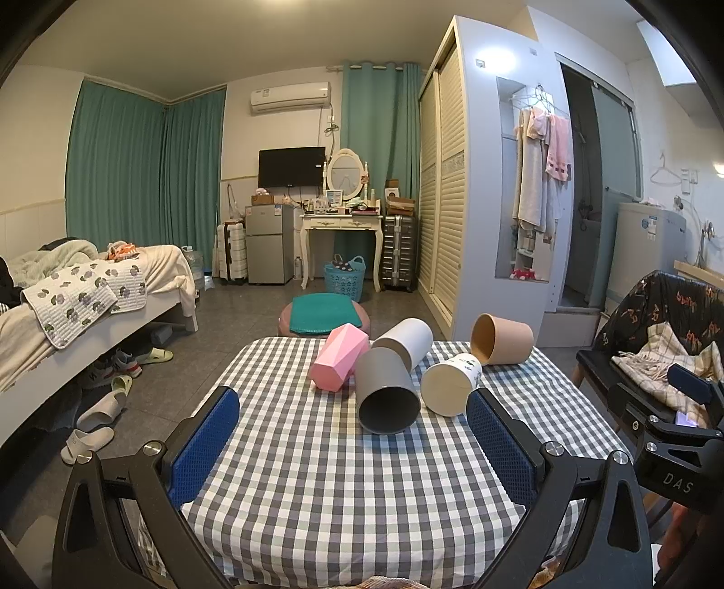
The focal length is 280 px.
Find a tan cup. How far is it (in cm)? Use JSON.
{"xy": [502, 340], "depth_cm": 38.5}
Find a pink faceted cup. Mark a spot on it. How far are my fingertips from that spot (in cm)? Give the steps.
Where the fingertips would meet: at (351, 383), depth ≈ 13.1 cm
Pink faceted cup: at (340, 363), depth ≈ 36.7 cm
Forward = object depth − fingertip depth = 36.7 − 13.1 = 23.6 cm
Right of the fingertips ≈ -1.5 cm
Down from the fingertips ≈ 3.4 cm
Total distance = √(forward² + right² + down²) = √(23.6² + (-1.5)² + 3.4²) = 23.9 cm
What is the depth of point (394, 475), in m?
0.238
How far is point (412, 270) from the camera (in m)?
2.528
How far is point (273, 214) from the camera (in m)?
2.502
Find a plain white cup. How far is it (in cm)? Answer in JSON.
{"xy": [407, 342], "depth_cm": 38.5}
